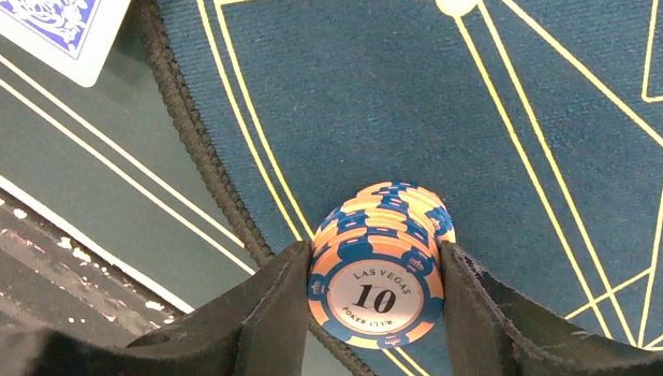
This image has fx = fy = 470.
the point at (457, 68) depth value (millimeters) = 132
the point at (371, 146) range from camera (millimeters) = 147
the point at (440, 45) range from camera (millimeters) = 130
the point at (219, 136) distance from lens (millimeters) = 153
